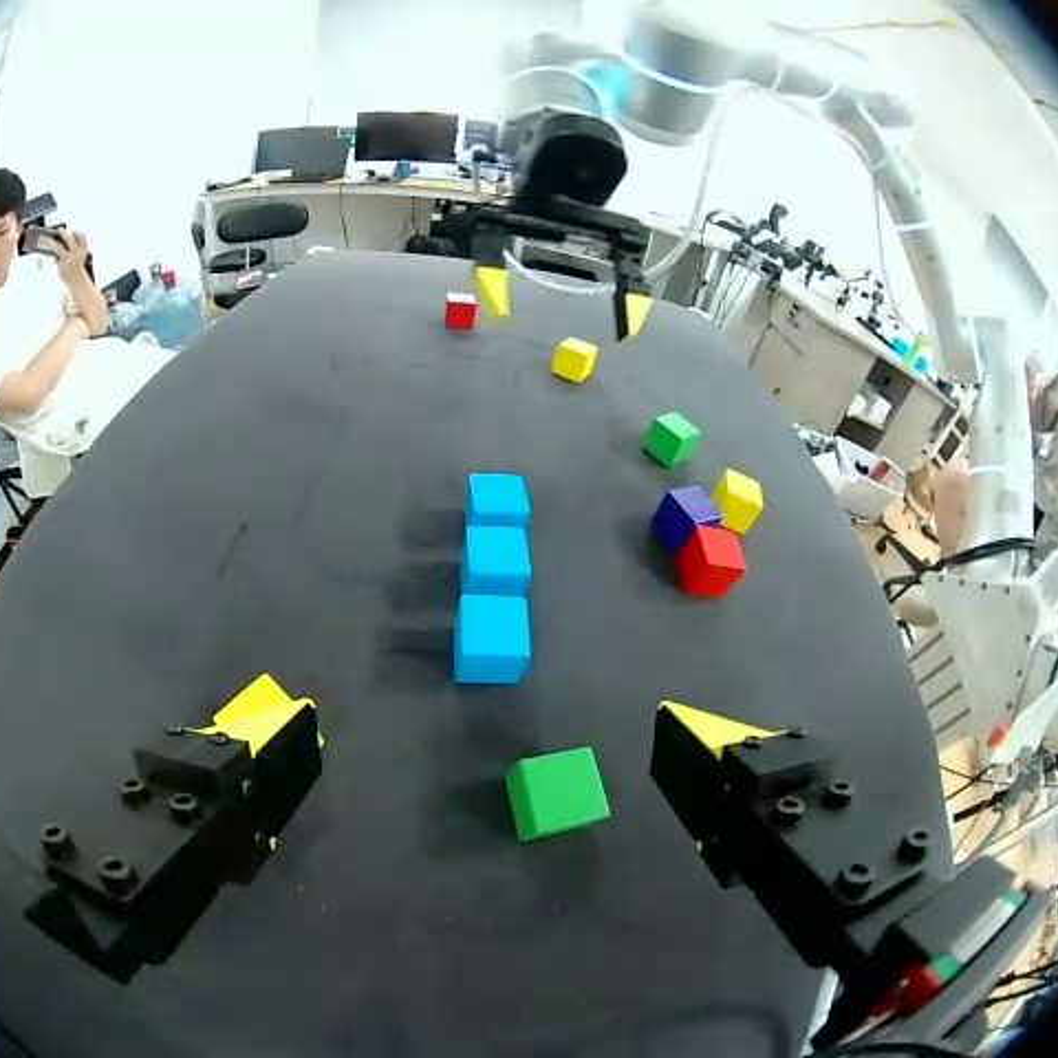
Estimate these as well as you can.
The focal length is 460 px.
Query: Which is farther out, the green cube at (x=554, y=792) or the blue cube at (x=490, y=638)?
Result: Probably the blue cube.
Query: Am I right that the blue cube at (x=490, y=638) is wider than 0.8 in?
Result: Yes.
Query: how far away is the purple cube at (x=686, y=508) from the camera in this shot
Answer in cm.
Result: The depth is 26.8 cm.
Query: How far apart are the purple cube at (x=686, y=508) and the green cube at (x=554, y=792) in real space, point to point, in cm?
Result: Around 19.0 cm.
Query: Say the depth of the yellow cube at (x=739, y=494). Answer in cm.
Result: About 28.8 cm.
